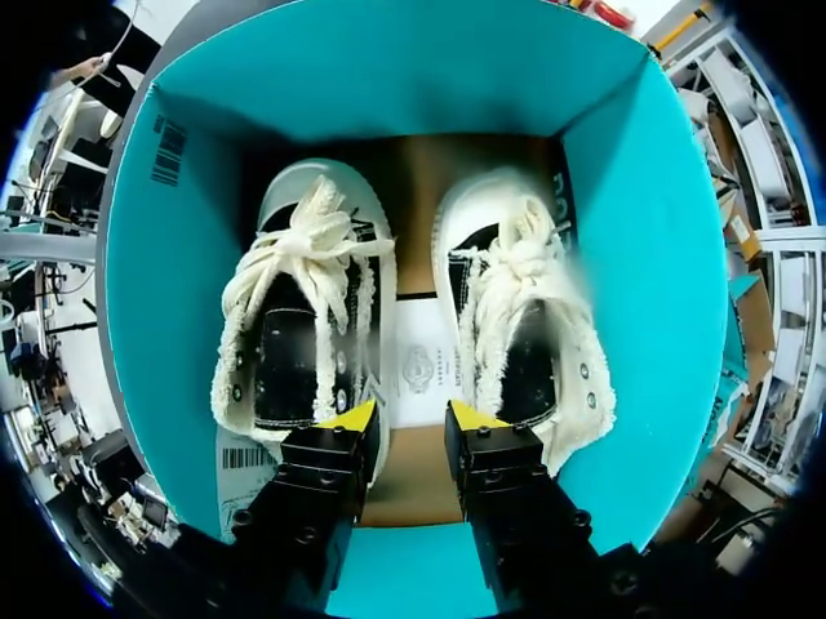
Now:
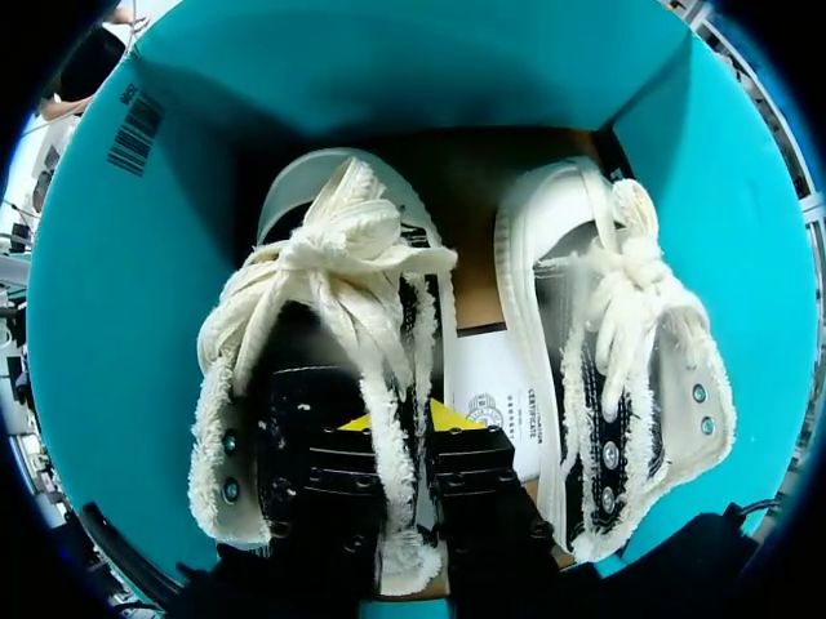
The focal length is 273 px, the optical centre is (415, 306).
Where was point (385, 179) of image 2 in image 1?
[346, 190]
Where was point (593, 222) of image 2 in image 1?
[497, 225]
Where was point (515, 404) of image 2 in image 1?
[443, 357]
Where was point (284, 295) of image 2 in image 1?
[277, 269]
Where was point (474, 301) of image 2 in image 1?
[419, 273]
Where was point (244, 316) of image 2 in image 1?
[253, 281]
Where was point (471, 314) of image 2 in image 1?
[415, 283]
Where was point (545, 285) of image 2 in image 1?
[454, 269]
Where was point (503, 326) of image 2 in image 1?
[435, 295]
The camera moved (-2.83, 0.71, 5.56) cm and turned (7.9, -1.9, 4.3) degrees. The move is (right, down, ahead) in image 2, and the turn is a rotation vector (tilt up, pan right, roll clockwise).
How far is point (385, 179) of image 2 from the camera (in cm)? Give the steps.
Same point in image 1: (346, 190)
Lens distortion: too large to triangulate
Depth ≈ 10.9 cm
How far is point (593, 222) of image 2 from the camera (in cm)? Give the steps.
Same point in image 1: (497, 225)
Lens distortion: too large to triangulate
Depth ≈ 9.8 cm
